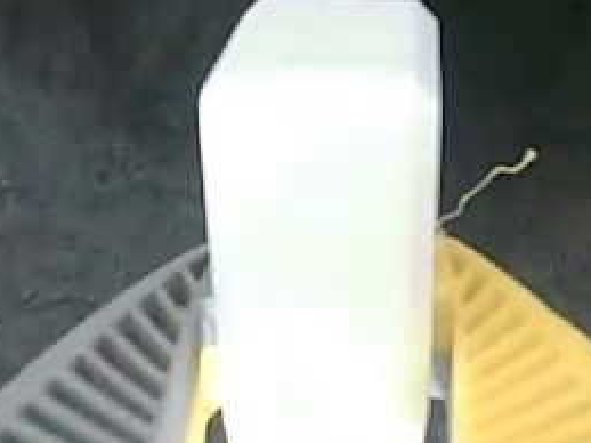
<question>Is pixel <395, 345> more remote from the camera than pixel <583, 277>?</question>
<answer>nope</answer>
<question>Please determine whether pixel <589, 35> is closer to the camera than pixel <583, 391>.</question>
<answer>nope</answer>
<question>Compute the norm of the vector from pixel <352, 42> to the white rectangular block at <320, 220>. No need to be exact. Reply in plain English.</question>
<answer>Roughly 0.02 metres.</answer>
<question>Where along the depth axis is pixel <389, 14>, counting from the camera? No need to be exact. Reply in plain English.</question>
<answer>0.10 metres or so.</answer>
